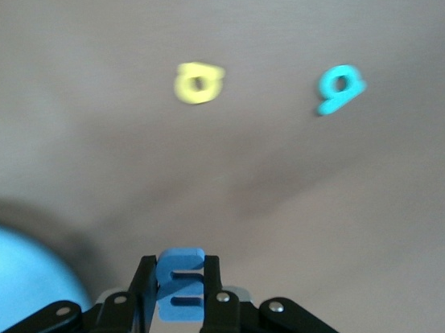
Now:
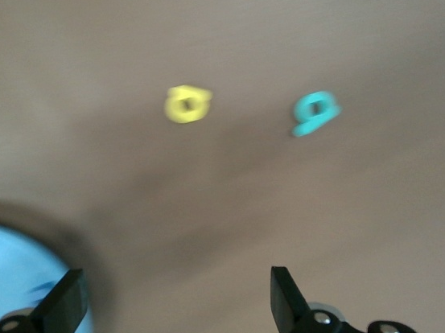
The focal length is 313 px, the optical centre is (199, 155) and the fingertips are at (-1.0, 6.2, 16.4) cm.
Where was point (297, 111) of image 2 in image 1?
[320, 86]
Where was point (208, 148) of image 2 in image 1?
[221, 131]
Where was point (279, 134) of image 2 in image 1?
[300, 113]
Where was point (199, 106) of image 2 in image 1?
[210, 85]
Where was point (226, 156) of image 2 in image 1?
[241, 140]
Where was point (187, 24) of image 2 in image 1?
out of view
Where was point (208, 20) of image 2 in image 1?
out of view
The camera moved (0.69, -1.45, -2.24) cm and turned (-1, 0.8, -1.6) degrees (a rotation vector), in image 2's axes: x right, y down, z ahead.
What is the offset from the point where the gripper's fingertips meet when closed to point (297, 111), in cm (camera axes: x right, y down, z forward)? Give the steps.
Match in image 1: (320, 86)
Lens distortion: small
Corrected for the turn = (320, 86) rotated by (1, -0.8, 1.6) degrees = (317, 84)
Disparity in y = 84 - 111 = -27 px
Pixels from centre = 84 - 155 = -71 px
Depth = (focal length * move down - pixels from centre * move ahead) / disparity = (313 * (-1.45) - (-71) * (-2.24)) / (-27) = (-453.85 - 159.04) / (-27) = -612.89 / (-27) = 22.7 cm
Right of the camera = (x - centre x) * depth / focal length = (297 - 199) * 22.7 / 313 = 7.1 cm
Down from the camera = (y - centre y) * depth / focal length = (111 - 155) * 22.7 / 313 = -3.2 cm
Offset = (right, down, depth) - fingertips = (7.1, -3.2, 22.7) - (-1.0, 6.2, 16.4) = (8.1, -9.4, 6.3) cm
Between the fingers? no
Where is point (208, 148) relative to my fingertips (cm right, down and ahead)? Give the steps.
Match in image 1: (221, 131)
Lens distortion: small
Corrected for the turn = (221, 131) rotated by (1, -0.8, 1.6) degrees = (217, 126)
Disparity in y = 126 - 148 = -22 px
Pixels from centre = 126 - 155 = -29 px
Depth = (focal length * move down - pixels from centre * move ahead) / disparity = (313 * (-1.45) - (-29) * (-2.24)) / (-22) = (-453.85 - 64.96) / (-22) = -518.81 / (-22) = 23.6 cm
Right of the camera = (x - centre x) * depth / focal length = (208 - 199) * 23.6 / 313 = 0.7 cm
Down from the camera = (y - centre y) * depth / focal length = (148 - 155) * 23.6 / 313 = -0.5 cm
Offset = (right, down, depth) - fingertips = (0.7, -0.5, 23.6) - (-1.0, 6.2, 16.4) = (1.7, -6.7, 7.2) cm
Between the fingers? no
